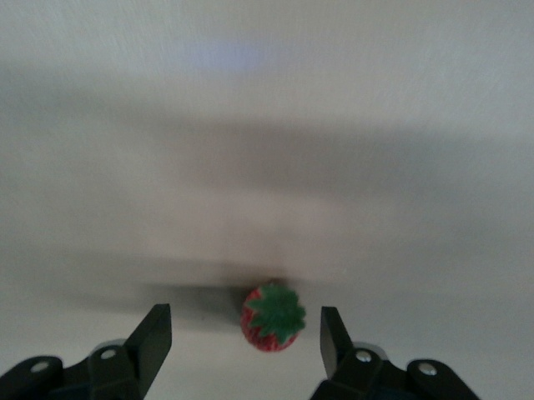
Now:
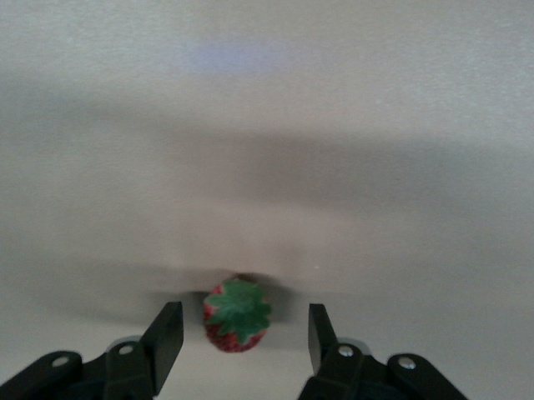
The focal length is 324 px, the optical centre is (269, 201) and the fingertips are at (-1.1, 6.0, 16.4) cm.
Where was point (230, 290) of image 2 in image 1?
[270, 295]
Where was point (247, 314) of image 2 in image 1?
[286, 317]
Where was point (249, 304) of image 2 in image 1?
[288, 308]
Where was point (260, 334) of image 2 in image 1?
[296, 335]
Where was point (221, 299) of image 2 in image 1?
[262, 304]
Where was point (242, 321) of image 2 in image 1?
[282, 323]
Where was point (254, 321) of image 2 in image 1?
[294, 323]
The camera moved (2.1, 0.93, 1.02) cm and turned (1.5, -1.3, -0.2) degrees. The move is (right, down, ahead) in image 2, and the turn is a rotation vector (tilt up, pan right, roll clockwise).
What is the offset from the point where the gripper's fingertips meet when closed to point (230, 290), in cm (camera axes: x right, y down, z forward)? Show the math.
In image 1: (270, 295)
Lens distortion: small
With the camera's turn undone = (270, 295) rotated by (-1.5, 1.3, 0.2) degrees = (277, 304)
Shift in x = 277 - 230 = 47 px
Pixels from centre = 277 - 269 = 8 px
Depth = (focal length · move right - pixels from centre · move ahead) / shift = (324 · 2.1 - 8 · 1.02) / 47 = (680.4 - 8.16) / 47 = 672.24 / 47 = 14.3 cm
Right of the camera = (x - centre x) · depth / focal length = (230 - 269) · 14.3 / 324 = -1.7 cm
Down from the camera = (y - centre y) · depth / focal length = (290 - 201) · 14.3 / 324 = 3.9 cm
From the fingertips = (right, down, depth) - fingertips = (-1.7, 3.9, 14.3) - (-1.1, 6.0, 16.4) = (-0.6, -2.1, -2.1) cm
Is that point where the fingertips would close? no
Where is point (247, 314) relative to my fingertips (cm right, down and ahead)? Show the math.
In image 1: (286, 317)
Lens distortion: small
With the camera's turn undone = (286, 317) rotated by (-1.5, 1.3, 0.2) degrees = (293, 327)
Shift in x = 293 - 247 = 46 px
Pixels from centre = 293 - 269 = 24 px
Depth = (focal length · move right - pixels from centre · move ahead) / shift = (324 · 2.1 - 24 · 1.02) / 46 = (680.4 - 24.48) / 46 = 655.92 / 46 = 14.3 cm
Right of the camera = (x - centre x) · depth / focal length = (247 - 269) · 14.3 / 324 = -1.0 cm
Down from the camera = (y - centre y) · depth / focal length = (314 - 201) · 14.3 / 324 = 5.0 cm
From the fingertips = (right, down, depth) - fingertips = (-1.0, 5.0, 14.3) - (-1.1, 6.0, 16.4) = (0.1, -1.0, -2.1) cm
Is that point where the fingertips would close? maybe
